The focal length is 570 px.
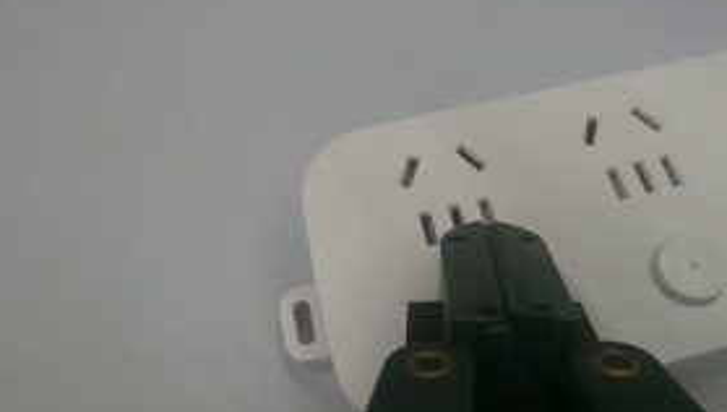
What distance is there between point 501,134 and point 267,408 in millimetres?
83

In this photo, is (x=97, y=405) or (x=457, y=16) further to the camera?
(x=457, y=16)

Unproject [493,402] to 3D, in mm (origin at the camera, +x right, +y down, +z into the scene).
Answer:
(17, 25, 70)

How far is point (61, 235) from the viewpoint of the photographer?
159mm

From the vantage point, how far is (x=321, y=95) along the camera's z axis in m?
0.175

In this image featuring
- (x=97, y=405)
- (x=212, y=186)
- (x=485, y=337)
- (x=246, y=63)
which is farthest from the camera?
(x=246, y=63)

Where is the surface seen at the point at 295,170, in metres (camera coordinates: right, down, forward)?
(-0.018, -0.010, 0.163)

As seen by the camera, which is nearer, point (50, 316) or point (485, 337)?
point (485, 337)

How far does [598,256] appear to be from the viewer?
10.9 cm

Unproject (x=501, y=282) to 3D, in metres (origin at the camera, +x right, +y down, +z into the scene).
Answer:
(0.019, 0.011, 0.076)

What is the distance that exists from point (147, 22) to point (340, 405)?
0.140 meters

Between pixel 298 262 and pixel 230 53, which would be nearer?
pixel 298 262

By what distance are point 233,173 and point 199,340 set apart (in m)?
0.048

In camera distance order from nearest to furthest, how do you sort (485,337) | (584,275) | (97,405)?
(485,337)
(584,275)
(97,405)

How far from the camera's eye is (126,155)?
0.559 feet

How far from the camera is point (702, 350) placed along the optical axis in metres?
0.099

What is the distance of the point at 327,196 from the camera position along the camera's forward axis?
12.2 centimetres

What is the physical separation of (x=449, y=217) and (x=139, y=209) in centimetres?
9.0

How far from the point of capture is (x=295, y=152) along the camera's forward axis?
166 millimetres

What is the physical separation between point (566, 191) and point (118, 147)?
12.6 cm

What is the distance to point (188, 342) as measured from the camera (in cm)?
14.2

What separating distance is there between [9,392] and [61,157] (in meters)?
0.066

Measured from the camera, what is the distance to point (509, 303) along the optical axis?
0.072 metres
